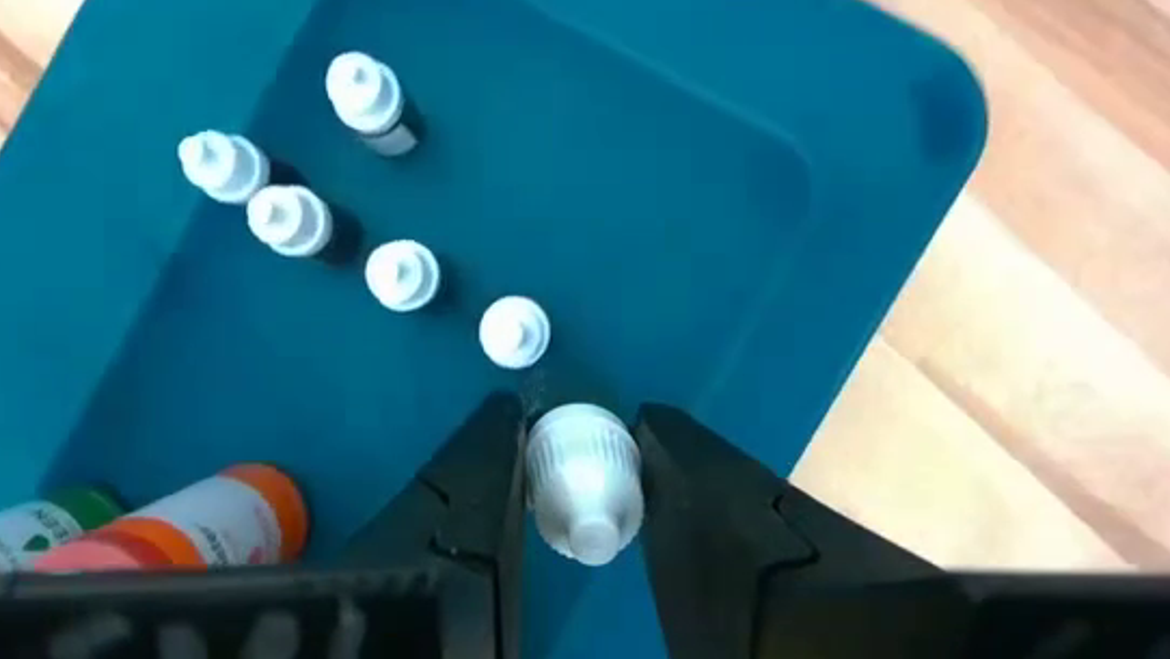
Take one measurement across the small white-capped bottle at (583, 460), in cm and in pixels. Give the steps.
Actual size: about 2.2 cm
Edges: (581, 402), (588, 564)
Apparent size = sqrt((588 - 581)^2 + (564 - 402)^2) = 162 px
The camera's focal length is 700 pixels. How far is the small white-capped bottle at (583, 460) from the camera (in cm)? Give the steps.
Distance = focal length * actual size / apparent size = 700 * 2.2 / 162 = 9.5 cm
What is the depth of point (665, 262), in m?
0.21
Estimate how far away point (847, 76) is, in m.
0.16
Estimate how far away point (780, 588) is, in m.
0.06
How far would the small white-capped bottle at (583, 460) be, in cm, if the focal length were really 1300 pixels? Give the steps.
Distance = focal length * actual size / apparent size = 1300 * 2.2 / 162 = 17.7 cm
